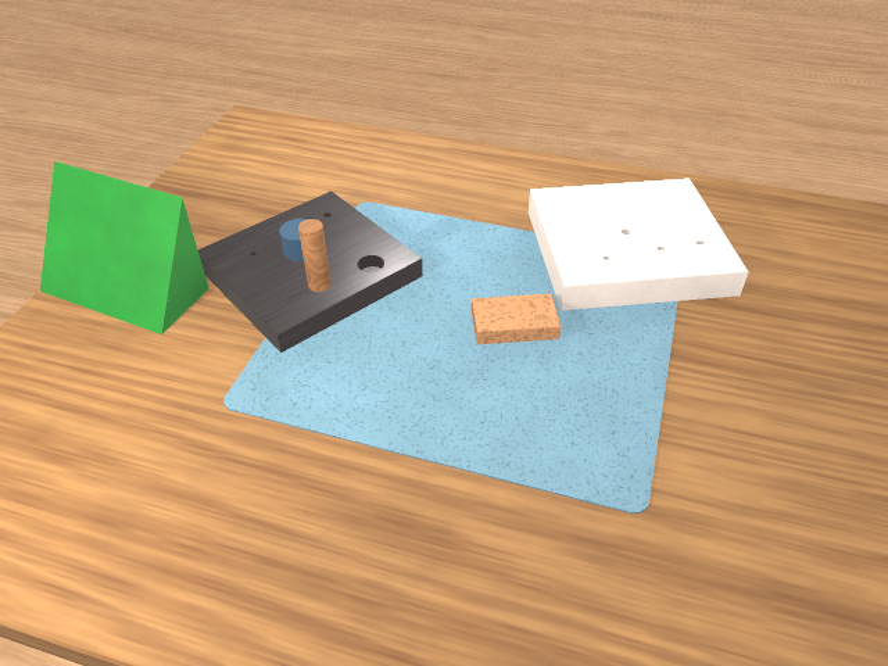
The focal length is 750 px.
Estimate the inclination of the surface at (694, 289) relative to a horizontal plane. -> 90 degrees
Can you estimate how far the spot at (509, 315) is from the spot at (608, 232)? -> 137 mm
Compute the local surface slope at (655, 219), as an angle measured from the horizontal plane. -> 0 degrees
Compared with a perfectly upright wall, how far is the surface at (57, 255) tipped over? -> 34 degrees
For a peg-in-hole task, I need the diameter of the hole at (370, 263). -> 24 mm
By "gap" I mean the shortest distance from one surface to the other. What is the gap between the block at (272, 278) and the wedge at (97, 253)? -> 5 mm
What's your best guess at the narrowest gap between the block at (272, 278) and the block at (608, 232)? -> 114 mm
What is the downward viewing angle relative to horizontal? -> 44 degrees
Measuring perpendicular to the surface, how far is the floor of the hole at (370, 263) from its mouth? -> 13 mm
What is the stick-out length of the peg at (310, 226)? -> 61 mm
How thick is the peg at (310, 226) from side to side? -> 19 mm
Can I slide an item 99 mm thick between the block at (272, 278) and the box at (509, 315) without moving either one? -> no
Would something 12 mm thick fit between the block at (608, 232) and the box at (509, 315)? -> no
